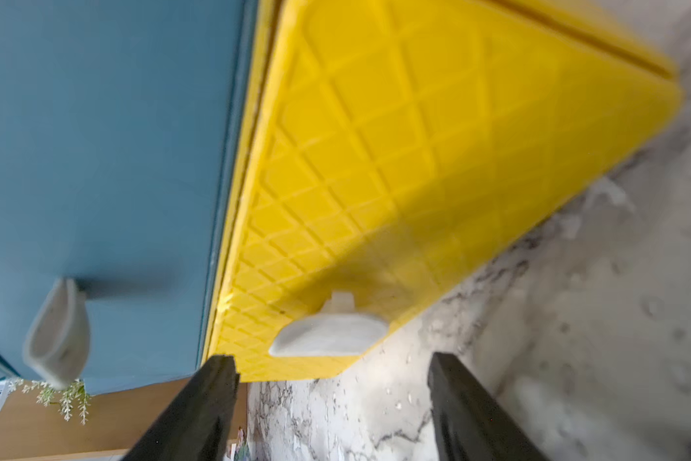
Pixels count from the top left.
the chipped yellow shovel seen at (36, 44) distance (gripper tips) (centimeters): not in the image
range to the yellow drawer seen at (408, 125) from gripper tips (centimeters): 7
